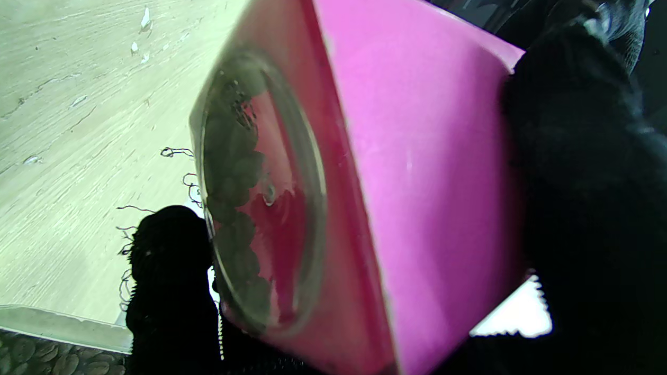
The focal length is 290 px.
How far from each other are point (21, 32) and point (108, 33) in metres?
0.070

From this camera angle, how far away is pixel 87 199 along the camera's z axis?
236mm

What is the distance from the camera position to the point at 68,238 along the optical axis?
0.741 ft

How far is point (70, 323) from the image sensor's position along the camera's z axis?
17.0 cm

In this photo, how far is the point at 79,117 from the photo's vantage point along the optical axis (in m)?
0.192

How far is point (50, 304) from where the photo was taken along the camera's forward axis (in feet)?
0.755

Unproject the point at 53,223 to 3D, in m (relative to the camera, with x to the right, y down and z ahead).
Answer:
(-0.203, 0.027, 0.203)

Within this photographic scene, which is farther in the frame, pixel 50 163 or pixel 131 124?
pixel 131 124

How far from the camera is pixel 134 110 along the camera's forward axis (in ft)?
0.868

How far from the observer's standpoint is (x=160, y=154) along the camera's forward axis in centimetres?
37.2

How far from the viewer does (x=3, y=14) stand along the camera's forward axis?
118mm

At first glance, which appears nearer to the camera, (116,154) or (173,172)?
(116,154)

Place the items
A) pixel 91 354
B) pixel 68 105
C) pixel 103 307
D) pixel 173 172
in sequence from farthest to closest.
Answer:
pixel 173 172 → pixel 103 307 → pixel 68 105 → pixel 91 354

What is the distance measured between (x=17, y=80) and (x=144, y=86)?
138mm

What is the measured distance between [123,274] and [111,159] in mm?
207

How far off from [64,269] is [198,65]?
0.292 m

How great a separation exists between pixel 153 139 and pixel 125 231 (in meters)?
0.117

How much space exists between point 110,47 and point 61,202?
118 millimetres

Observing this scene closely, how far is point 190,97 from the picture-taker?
0.410m

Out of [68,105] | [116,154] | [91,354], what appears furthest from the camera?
[116,154]

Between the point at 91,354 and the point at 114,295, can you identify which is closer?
the point at 91,354

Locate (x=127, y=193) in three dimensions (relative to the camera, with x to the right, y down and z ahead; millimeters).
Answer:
(-227, 6, 313)

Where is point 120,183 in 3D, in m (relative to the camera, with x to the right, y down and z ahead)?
(-0.216, -0.004, 0.288)
